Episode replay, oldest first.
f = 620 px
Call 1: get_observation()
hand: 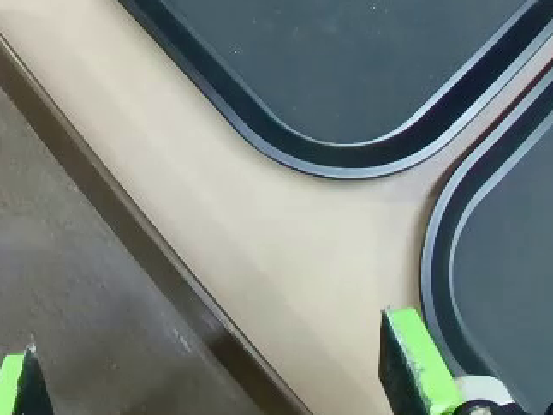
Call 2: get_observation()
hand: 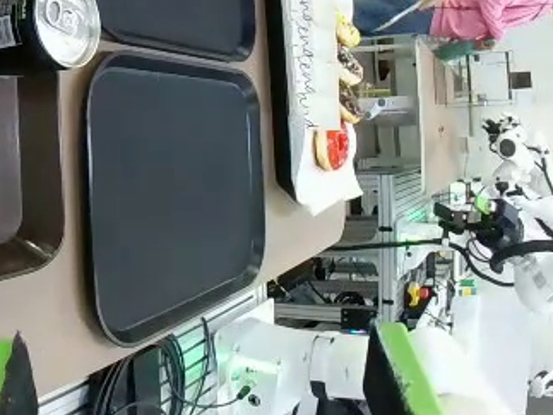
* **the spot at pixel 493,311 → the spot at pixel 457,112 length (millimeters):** 1176
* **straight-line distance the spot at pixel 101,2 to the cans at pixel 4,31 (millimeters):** 236
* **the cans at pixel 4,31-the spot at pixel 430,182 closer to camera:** cans at pixel 4,31
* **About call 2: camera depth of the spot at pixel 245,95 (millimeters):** 759
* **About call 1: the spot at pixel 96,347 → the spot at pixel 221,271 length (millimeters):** 60
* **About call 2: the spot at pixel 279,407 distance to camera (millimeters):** 1069
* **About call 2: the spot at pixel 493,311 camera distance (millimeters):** 2896
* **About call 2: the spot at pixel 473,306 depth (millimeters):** 2994
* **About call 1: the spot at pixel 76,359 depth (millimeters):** 242
